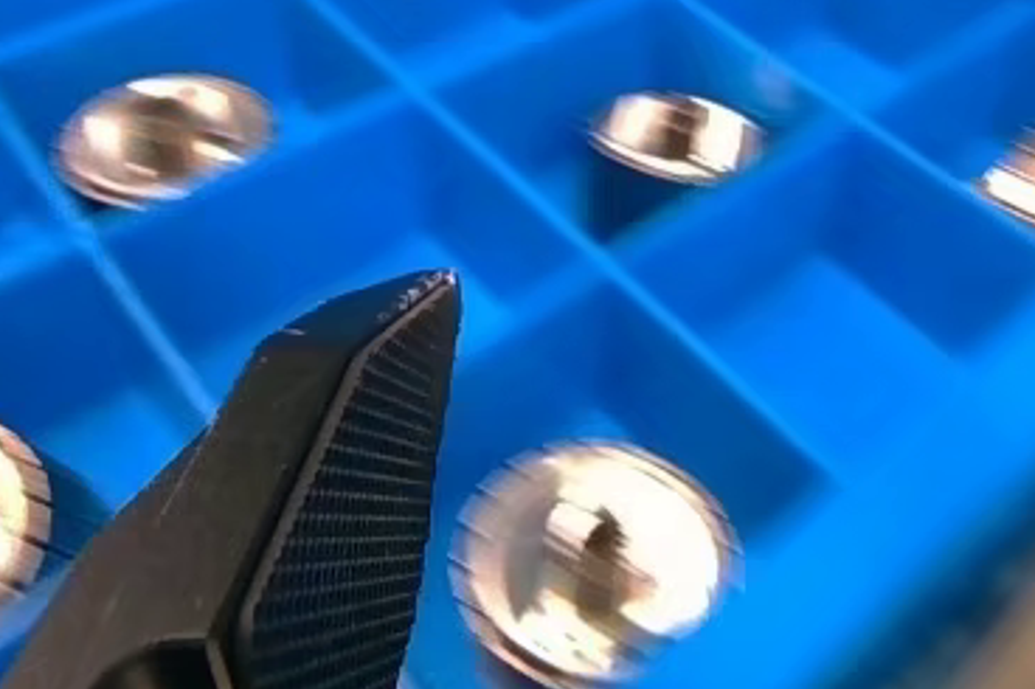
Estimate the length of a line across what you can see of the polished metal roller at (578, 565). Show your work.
Physical size ≈ 3.5 cm
Endpoints: (481, 642), (689, 478)
Size in pixels = √((689 − 481)² + (642 − 478)²) = 265 px
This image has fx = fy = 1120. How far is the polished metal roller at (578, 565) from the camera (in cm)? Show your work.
Distance from the camera = focal length × physical size / size in pixels = 1120 × 3.5 / 265 = 14.8 cm
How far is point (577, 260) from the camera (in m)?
0.179
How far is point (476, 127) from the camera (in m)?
0.214
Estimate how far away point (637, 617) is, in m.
0.145
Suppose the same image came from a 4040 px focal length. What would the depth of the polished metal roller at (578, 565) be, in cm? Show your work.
Distance from the camera = focal length × physical size / size in pixels = 4040 × 3.5 / 265 = 53.4 cm
